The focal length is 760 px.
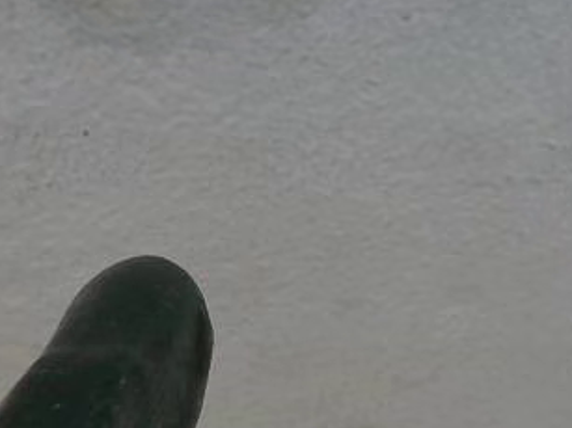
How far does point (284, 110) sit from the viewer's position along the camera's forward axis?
181 millimetres

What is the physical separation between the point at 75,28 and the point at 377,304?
10.5 cm

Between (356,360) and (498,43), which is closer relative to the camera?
(498,43)

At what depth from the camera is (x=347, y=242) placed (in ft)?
0.667

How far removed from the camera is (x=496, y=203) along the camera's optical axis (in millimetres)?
198

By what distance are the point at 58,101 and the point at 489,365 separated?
0.146 meters

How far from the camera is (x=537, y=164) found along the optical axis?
191 millimetres

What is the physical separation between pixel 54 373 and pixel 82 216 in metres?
0.126

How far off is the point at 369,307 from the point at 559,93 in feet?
0.261

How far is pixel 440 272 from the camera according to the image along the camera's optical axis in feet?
0.691

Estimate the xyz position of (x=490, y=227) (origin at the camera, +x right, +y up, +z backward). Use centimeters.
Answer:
(5.6, -0.4, -20.2)

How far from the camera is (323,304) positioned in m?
0.215

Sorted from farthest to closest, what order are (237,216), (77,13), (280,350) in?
1. (280,350)
2. (237,216)
3. (77,13)

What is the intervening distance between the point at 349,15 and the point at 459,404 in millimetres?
136

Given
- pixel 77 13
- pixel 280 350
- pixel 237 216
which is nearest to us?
pixel 77 13

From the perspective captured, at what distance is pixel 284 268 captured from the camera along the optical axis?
0.680ft

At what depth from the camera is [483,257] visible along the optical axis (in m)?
0.208

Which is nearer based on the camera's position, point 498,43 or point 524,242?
point 498,43

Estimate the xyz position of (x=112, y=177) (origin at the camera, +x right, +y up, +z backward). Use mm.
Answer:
(-41, 8, -190)

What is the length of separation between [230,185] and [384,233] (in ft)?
0.141

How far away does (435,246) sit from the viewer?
0.673 ft

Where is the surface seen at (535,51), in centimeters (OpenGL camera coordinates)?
(5.8, 3.8, -17.3)

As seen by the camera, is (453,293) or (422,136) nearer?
(422,136)
